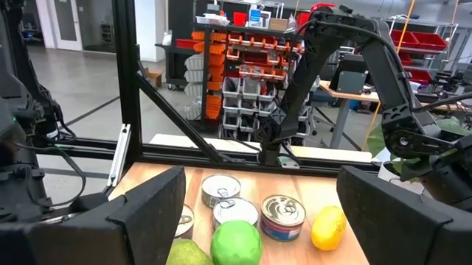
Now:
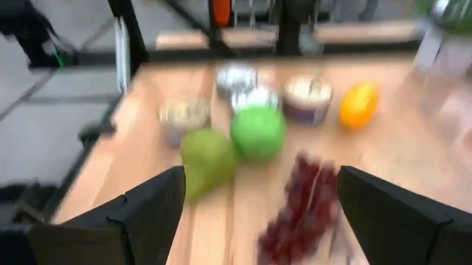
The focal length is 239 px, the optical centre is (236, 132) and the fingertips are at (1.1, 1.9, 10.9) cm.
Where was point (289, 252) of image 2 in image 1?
out of view
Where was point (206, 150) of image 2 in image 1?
[186, 264]
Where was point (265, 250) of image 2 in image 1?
out of view
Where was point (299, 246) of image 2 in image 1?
out of view
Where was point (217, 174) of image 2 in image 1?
out of view
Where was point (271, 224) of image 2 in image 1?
out of view
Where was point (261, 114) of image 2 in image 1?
[241, 232]
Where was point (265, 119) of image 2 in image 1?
[245, 238]
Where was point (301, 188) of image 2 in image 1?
out of view
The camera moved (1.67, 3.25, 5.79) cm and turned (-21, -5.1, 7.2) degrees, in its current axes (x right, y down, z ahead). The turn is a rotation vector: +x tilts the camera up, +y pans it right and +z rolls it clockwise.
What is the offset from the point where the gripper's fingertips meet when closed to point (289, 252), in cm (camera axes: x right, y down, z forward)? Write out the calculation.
In image 1: out of view, so can't triangulate
Depth by eye ≈ 24.9 cm
Right of the camera = (x - centre x) × depth / focal length = (289 - 236) × 24.9 / 239 = 5.5 cm
Down from the camera = (y - centre y) × depth / focal length = (252 - 132) × 24.9 / 239 = 12.5 cm
From the fingertips = (right, down, depth) - fingertips = (5.5, 12.5, 24.9) - (1.1, 1.9, 10.9) = (4.4, 10.6, 14.0) cm
Between the fingers? no
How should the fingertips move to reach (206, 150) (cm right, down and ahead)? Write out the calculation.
In image 1: (186, 264)
Lens distortion: small, but the parallax is too slight for a reliable depth
Depth by eye ≈ 29.0 cm
Right of the camera = (x - centre x) × depth / focal length = (206 - 236) × 29.0 / 239 = -3.6 cm
Down from the camera = (y - centre y) × depth / focal length = (150 - 132) × 29.0 / 239 = 2.2 cm
From the fingertips = (right, down, depth) - fingertips = (-3.6, 2.2, 29.0) - (1.1, 1.9, 10.9) = (-4.7, 0.3, 18.1) cm
Between the fingers? no
